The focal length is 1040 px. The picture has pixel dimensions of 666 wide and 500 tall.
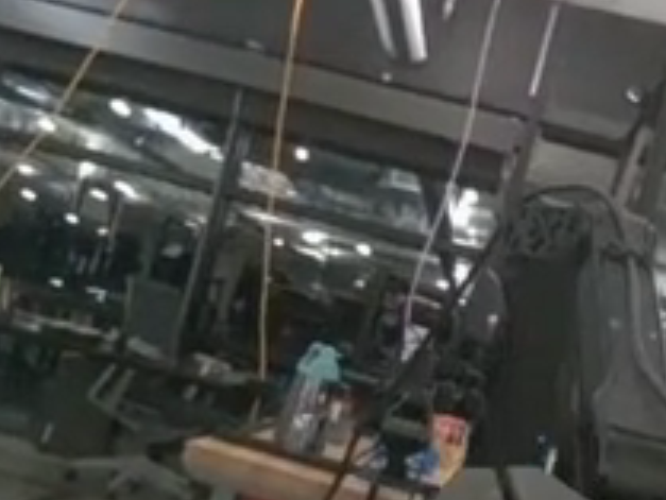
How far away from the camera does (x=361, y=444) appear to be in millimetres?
2342

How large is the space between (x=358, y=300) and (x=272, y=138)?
2.742ft

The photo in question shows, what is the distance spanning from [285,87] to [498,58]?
3.192 feet

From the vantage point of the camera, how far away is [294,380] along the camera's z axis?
2286mm

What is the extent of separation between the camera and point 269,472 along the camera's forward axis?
1948 millimetres

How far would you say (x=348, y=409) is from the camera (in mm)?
2350

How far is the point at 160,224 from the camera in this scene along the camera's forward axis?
4.685m

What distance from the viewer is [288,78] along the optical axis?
4763 millimetres

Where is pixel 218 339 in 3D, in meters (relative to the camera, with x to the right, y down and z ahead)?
(-0.485, 0.392, 4.515)

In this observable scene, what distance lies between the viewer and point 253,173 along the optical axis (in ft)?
15.451

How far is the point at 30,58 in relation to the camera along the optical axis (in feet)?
16.092

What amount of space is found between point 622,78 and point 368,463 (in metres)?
3.099

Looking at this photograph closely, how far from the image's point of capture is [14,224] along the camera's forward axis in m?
4.685

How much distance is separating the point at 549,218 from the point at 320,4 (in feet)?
14.095

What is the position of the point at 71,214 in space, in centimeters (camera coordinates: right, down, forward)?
(-114.0, -14.5, 469.7)

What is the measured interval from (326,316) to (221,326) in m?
0.456

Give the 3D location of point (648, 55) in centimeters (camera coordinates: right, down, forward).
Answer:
(145.2, -88.7, 470.4)
